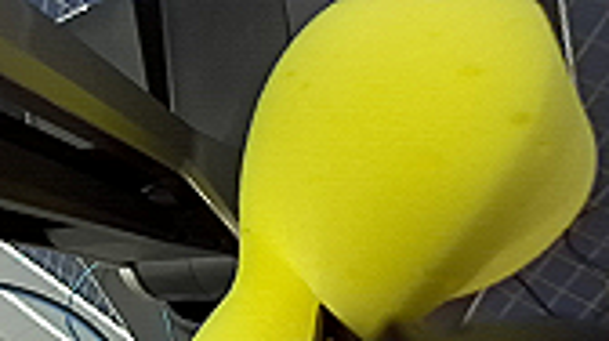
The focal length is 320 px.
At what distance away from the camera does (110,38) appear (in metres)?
0.39

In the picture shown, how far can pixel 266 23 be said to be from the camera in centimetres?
36.2

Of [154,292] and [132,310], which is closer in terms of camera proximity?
[154,292]

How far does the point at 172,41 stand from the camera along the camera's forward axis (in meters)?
0.41

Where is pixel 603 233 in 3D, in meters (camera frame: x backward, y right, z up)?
(-0.512, 0.502, -0.099)

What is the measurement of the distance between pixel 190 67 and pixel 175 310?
0.976 ft

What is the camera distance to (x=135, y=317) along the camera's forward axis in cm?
42.7

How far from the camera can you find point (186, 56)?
0.40 meters

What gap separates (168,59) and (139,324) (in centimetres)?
35.6

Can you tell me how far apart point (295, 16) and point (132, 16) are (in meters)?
0.21

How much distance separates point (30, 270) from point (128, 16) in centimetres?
95.0

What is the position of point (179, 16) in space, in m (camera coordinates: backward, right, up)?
(-0.399, -0.147, 0.199)

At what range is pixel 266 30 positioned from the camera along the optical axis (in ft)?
1.19

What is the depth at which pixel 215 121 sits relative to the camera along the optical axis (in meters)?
0.39

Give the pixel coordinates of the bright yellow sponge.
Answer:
(407, 154)

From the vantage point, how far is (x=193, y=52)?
395 mm
